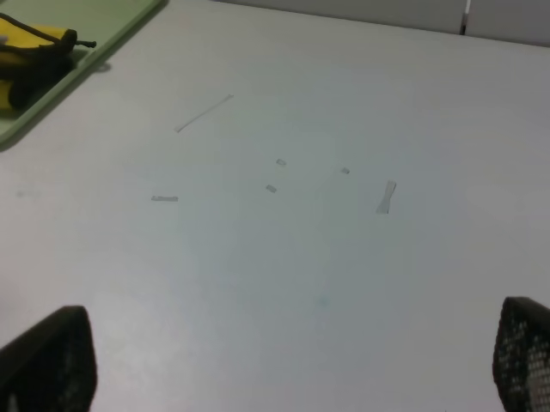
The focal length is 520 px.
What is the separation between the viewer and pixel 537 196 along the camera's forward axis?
1.527 ft

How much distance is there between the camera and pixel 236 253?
1.487 feet

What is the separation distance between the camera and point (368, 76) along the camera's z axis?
1.992 feet

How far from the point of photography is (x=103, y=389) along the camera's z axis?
38.2 cm

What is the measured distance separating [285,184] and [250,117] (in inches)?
4.50

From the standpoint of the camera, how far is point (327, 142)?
1.769 ft

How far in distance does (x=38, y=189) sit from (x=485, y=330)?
43.5 centimetres

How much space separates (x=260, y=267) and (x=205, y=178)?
0.416ft

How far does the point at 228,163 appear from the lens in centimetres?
53.2

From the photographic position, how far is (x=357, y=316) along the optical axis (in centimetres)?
39.9

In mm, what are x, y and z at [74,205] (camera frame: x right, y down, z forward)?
(-198, -2, 515)

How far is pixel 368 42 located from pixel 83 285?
0.44 metres

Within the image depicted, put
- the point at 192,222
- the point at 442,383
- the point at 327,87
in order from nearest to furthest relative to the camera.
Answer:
the point at 442,383 < the point at 192,222 < the point at 327,87

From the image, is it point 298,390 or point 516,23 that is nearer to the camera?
point 298,390

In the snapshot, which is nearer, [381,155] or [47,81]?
[381,155]

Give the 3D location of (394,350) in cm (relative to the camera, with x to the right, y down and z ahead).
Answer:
(8.4, 10.3, 37.8)

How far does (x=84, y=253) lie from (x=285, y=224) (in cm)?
18.2

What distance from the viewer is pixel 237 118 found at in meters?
0.58

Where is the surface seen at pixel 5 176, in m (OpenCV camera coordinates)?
(-0.284, -0.032, 0.553)

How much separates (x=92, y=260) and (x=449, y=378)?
1.012 ft

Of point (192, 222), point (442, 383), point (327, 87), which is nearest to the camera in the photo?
point (442, 383)

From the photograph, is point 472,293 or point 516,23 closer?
point 472,293

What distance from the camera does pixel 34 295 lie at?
0.45 m
